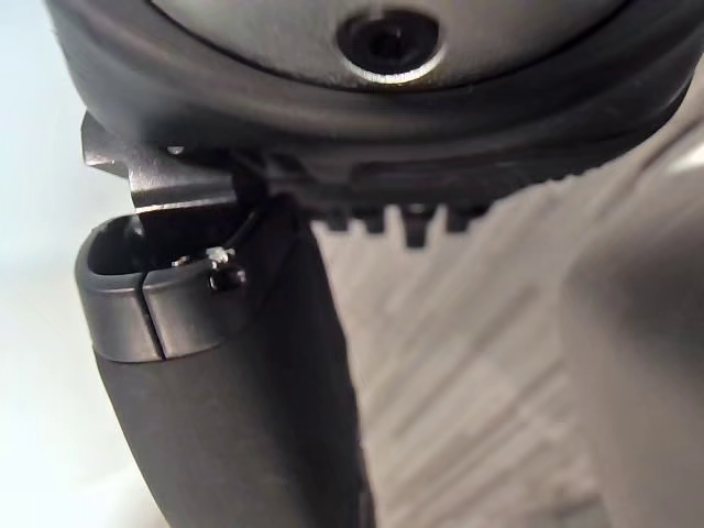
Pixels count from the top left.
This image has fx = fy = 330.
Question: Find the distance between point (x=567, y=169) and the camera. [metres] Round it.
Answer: 0.06 meters.

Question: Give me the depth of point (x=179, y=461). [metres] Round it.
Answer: 0.06 meters.

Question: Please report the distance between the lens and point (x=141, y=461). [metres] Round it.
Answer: 0.06 meters.

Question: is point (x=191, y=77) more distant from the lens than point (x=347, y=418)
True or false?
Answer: False.

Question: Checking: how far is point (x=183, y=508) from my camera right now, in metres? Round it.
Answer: 0.06 meters.

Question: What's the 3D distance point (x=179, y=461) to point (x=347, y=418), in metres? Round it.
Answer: 0.03 meters.

